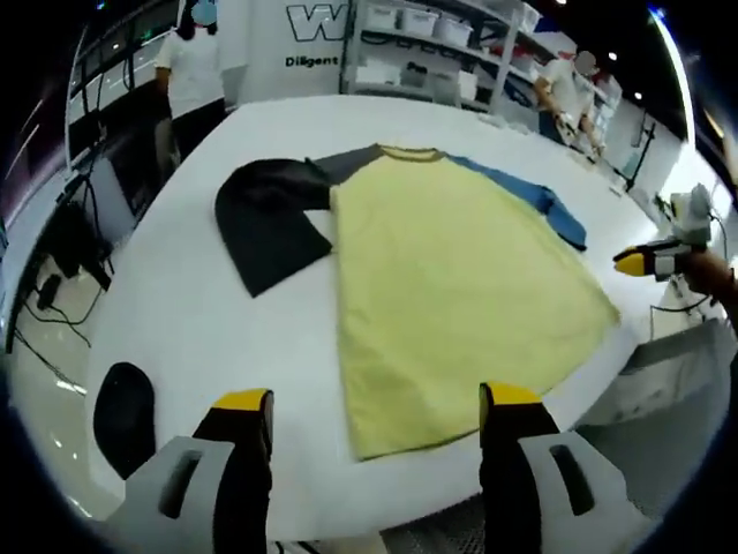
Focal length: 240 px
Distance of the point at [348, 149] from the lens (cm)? 39.6
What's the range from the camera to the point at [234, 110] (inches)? 51.1
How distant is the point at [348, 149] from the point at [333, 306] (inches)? 12.7
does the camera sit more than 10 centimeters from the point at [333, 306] Yes
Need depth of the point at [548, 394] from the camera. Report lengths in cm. 15.5
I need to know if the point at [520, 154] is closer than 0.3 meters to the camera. No
